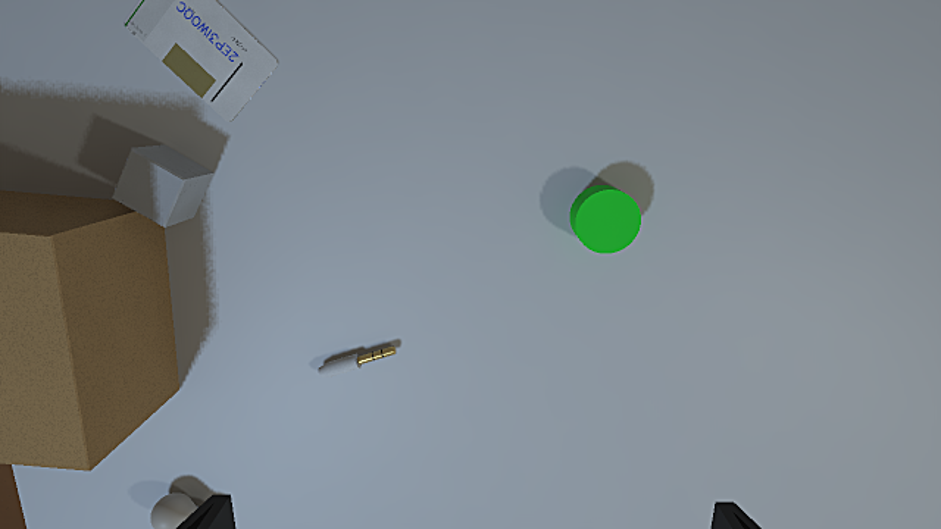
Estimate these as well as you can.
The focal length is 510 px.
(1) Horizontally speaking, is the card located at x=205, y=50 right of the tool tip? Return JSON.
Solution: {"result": false}
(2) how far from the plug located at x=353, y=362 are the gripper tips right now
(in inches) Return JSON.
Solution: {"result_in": 11.5}
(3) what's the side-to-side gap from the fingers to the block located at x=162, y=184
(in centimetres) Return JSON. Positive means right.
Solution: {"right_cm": -19.5}
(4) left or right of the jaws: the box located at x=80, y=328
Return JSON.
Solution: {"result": "left"}
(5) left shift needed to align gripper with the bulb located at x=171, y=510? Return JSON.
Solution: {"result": true}
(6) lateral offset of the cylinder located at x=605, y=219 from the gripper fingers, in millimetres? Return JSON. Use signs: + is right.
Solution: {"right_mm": 85}
